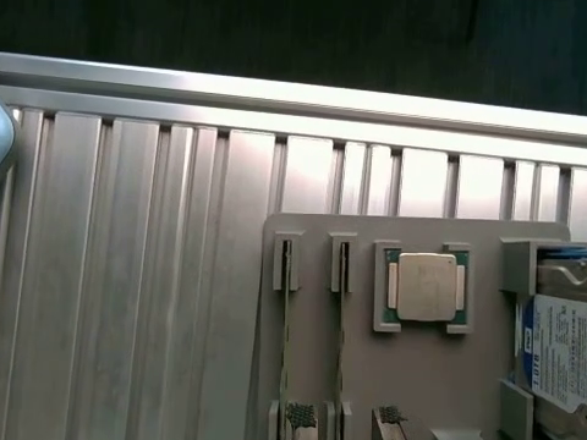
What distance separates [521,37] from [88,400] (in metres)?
1.311

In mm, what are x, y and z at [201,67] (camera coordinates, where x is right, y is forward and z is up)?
(-228, 1226, 378)

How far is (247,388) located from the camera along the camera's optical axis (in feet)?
1.052

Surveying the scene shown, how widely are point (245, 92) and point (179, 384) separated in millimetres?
204

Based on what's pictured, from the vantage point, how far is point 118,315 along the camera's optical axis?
0.328 metres

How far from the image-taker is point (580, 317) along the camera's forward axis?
23.2cm

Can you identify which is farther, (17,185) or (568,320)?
(17,185)

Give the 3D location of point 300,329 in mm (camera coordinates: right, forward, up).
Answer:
(5, 316, -72)

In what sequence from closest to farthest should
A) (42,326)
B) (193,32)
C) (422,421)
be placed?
(422,421), (42,326), (193,32)

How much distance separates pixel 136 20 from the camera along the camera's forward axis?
124.4 centimetres

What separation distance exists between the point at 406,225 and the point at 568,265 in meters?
0.103

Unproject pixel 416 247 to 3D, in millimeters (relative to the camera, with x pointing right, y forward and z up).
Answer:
(82, 318, -19)

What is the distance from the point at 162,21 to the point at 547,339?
1.226 metres

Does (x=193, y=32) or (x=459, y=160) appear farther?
(x=193, y=32)

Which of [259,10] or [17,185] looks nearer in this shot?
[17,185]

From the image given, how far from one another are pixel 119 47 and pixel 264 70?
1.199 ft

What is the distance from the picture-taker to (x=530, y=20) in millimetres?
1238

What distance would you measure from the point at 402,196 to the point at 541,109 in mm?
1082

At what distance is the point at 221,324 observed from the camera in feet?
1.068

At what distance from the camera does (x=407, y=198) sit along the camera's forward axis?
12.95 inches

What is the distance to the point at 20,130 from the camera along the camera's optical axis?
34.0 cm

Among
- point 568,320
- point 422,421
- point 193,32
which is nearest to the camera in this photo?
point 568,320

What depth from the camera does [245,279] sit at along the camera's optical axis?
1.075 feet
